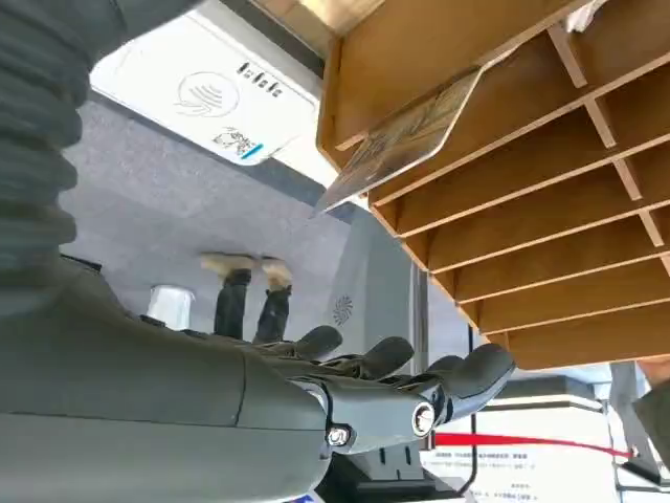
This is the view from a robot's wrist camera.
What's the distance from my viewpoint to the surface at (503, 156) in centimeters? ~18.6 cm
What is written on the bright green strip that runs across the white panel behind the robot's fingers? The strip across the white panel is red, not green.
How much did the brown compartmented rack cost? The photo can't show what the brown rack cost.
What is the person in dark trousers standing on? The person is standing on a grey floor.
Range to the spot at (201, 90) in centimeters? ~22.8 cm
For this photo, is the surface at (367, 475) or the surface at (572, 458) closer to the camera? the surface at (367, 475)
How far back from the lens is the surface at (383, 136) in centimeters? ~16.6 cm
